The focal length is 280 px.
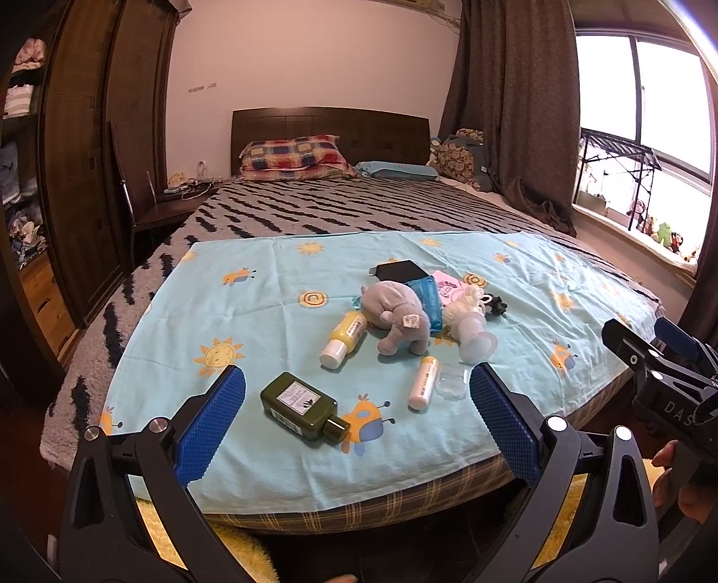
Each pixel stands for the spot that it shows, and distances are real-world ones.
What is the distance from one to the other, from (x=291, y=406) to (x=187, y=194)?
5.378 ft

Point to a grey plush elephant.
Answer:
[397, 319]

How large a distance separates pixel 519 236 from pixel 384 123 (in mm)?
1462

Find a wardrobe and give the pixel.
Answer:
(90,180)

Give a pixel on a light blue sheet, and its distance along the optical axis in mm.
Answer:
[269,314], 368 mm

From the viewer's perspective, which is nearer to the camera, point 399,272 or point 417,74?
point 399,272

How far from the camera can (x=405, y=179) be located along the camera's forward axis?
66.19 inches

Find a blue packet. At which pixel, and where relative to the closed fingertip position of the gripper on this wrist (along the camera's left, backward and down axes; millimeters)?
(426, 301), offset (-90, -231, -19)

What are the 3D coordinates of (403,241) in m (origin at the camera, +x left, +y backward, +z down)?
(-0.104, -0.642, -0.114)

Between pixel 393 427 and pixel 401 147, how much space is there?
2044 mm

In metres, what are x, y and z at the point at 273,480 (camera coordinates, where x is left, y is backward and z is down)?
(0.071, -0.180, 0.158)

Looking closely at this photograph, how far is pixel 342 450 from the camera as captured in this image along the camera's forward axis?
0.208 m

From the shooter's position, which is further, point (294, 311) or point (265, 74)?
point (265, 74)

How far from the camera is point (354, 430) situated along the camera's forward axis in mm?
225

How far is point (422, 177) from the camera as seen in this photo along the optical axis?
1.697 m

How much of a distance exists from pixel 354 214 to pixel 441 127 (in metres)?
1.651

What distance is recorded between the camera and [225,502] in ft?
0.517

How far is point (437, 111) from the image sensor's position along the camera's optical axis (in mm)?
1839

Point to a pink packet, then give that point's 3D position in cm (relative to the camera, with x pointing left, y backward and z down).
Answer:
(448, 285), at (-13.7, -41.4, -0.6)

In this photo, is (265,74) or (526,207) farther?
(265,74)

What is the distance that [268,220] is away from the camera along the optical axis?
0.779m

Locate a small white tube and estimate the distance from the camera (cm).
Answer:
[423,382], 25.7 cm

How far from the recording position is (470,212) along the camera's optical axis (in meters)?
1.045
